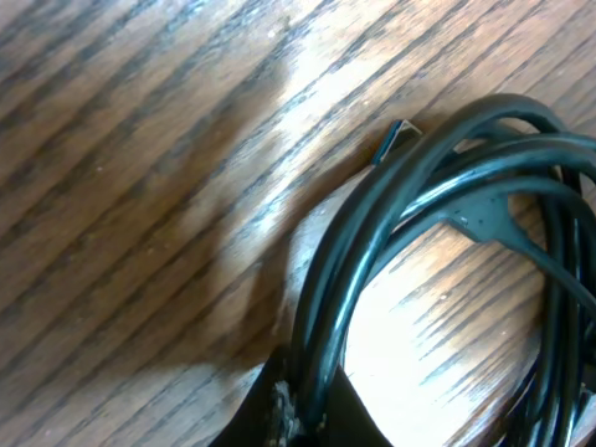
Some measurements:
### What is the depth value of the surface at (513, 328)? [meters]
about 0.128 m

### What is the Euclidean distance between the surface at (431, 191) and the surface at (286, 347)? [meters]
about 0.047 m

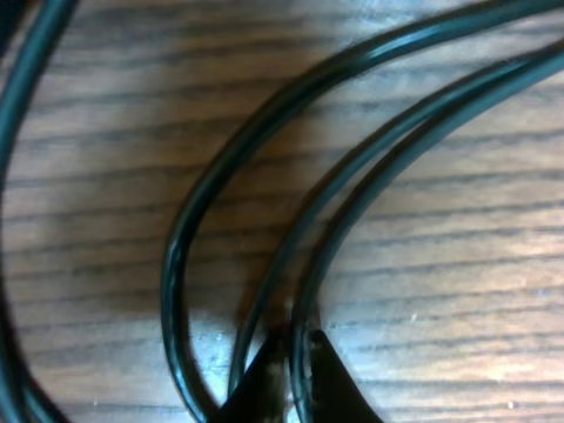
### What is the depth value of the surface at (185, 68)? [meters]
about 0.073 m

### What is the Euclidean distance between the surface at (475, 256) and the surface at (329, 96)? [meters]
about 0.052 m

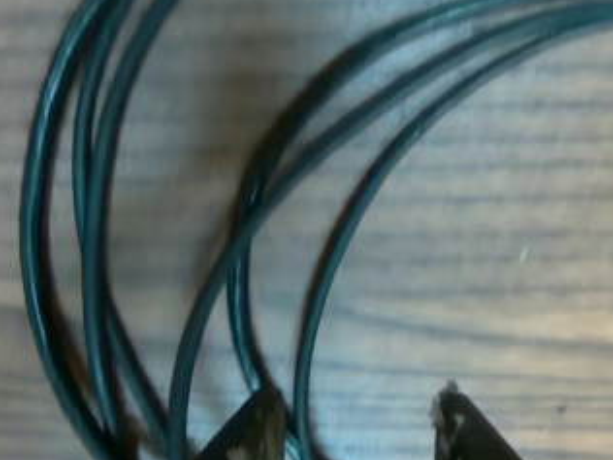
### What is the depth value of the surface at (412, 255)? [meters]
about 0.146 m

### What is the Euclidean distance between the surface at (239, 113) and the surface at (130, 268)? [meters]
about 0.042 m

